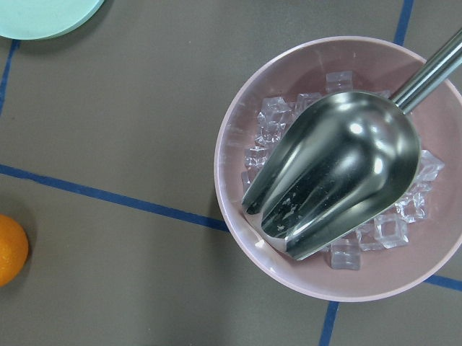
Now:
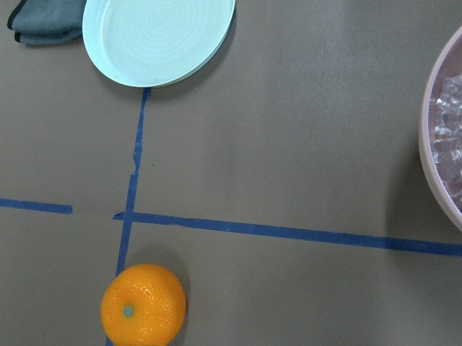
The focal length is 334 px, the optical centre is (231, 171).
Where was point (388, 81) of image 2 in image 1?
[238, 84]
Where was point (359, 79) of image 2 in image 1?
[216, 76]
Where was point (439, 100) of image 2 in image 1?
[260, 115]
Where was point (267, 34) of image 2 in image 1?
[144, 11]
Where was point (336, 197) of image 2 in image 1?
[176, 177]
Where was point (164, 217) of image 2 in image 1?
[19, 171]
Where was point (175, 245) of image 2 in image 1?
[26, 198]
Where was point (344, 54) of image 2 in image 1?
[208, 49]
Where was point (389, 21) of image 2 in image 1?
[252, 28]
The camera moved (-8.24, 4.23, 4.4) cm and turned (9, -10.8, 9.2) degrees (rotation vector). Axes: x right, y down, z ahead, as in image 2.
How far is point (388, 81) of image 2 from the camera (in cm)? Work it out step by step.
Match in image 1: (238, 84)
Lens distortion: small
With the camera's turn undone = (238, 84) rotated by (-9, 10.8, -9.2) degrees = (291, 132)
Shift in x = 291 − 388 = -97 px
Pixels from centre = 291 − 231 = 60 px
Depth = (focal length × move right − pixels from centre × move ahead) ÷ shift = (334 × (-8.24) − 60 × 4.4) ÷ (-97) = (-2752.16 − 264) ÷ (-97) = -3016.16 ÷ (-97) = 31.1 cm
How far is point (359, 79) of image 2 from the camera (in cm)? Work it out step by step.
Match in image 1: (216, 76)
Lens distortion: small
With the camera's turn undone = (216, 76) rotated by (-9, 10.8, -9.2) degrees = (268, 129)
Shift in x = 268 − 359 = -91 px
Pixels from centre = 268 − 231 = 37 px
Depth = (focal length × move right − pixels from centre × move ahead) ÷ shift = (334 × (-8.24) − 37 × 4.4) ÷ (-91) = (-2752.16 − 162.8) ÷ (-91) = -2914.96 ÷ (-91) = 32.0 cm
